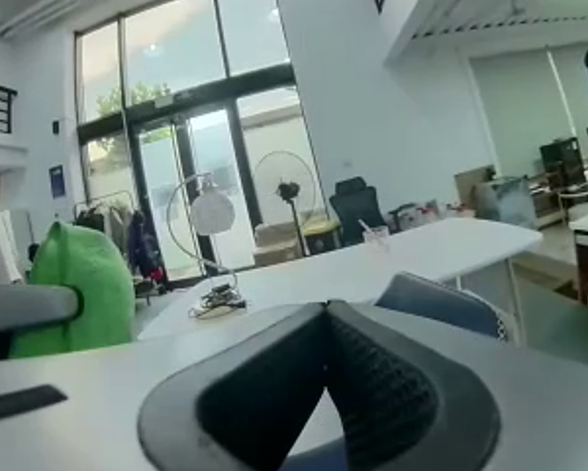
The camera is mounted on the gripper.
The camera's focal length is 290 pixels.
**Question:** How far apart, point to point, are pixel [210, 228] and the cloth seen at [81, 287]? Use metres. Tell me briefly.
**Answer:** About 0.7m, straight-line.

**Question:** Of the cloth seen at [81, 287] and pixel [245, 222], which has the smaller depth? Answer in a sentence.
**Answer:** I'd say the cloth seen at [81, 287].

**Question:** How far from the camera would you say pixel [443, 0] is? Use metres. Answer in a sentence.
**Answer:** Pixel [443, 0] sits about 2.2m away.

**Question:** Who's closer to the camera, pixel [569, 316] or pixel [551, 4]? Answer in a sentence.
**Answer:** The nearer one is pixel [569, 316].

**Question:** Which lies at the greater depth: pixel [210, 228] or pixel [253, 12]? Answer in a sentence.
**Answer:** That's pixel [253, 12].

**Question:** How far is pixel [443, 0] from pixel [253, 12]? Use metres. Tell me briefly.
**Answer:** Around 2.6m, point to point.

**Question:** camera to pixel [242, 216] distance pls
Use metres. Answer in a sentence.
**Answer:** Pixel [242, 216] sits about 4.0m away.

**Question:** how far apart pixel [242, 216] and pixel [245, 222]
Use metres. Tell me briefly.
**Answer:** approx 0.1m

